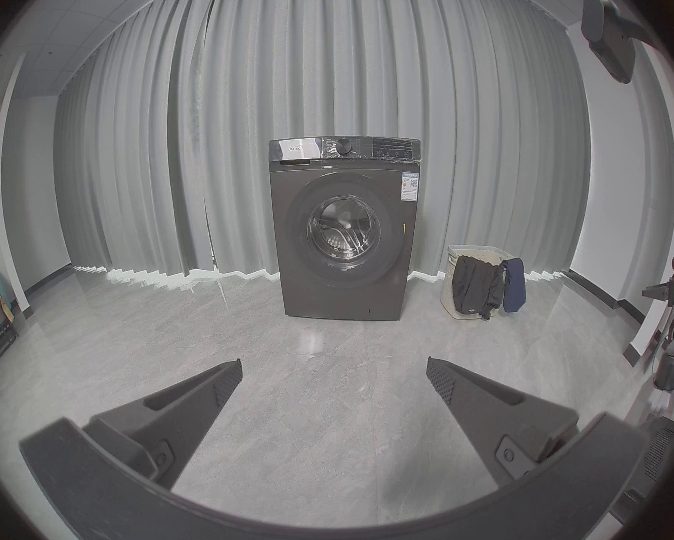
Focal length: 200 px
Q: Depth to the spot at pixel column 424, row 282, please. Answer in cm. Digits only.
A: 137.2
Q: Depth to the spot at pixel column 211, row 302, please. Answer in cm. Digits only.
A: 110.6
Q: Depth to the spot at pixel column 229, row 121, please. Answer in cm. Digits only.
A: 97.4
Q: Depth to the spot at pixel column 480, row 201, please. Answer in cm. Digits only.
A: 120.5
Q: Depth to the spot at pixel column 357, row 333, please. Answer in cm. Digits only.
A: 92.0
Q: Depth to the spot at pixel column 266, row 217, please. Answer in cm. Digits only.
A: 126.3
